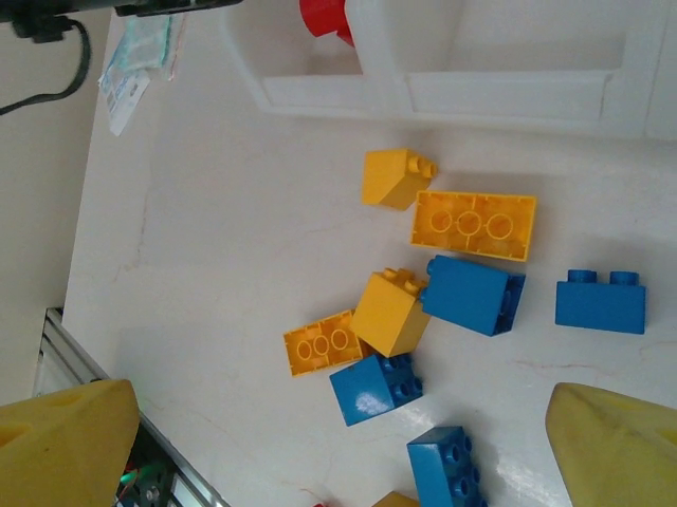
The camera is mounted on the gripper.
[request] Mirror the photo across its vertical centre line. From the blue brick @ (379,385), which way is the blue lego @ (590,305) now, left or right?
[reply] left
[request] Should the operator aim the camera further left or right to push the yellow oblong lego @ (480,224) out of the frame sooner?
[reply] left
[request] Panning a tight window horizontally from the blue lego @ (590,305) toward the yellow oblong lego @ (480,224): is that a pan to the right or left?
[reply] left
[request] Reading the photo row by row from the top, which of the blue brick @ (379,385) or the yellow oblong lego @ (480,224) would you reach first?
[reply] the yellow oblong lego
